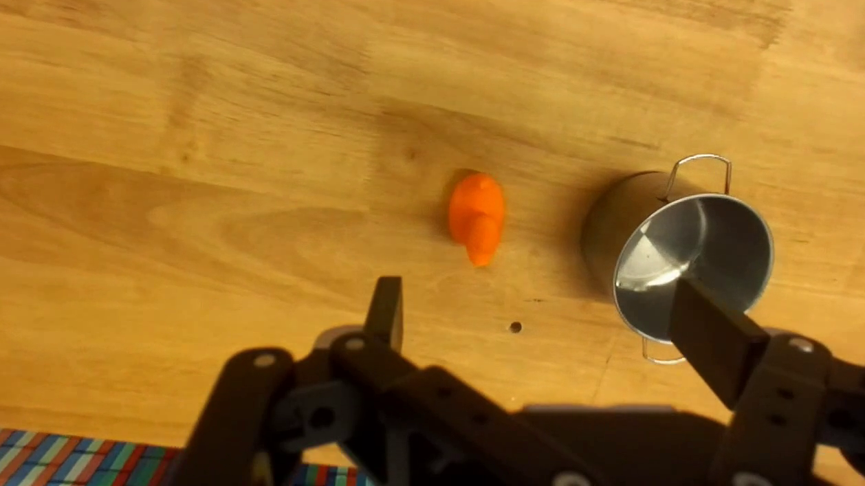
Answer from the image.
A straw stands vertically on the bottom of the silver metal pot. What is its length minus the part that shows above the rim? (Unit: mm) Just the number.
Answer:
60
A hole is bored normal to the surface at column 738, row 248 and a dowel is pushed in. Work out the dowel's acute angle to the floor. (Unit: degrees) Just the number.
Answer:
15
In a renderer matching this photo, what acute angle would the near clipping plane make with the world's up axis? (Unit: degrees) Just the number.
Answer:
69
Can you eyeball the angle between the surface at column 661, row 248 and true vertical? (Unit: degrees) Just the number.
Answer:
84
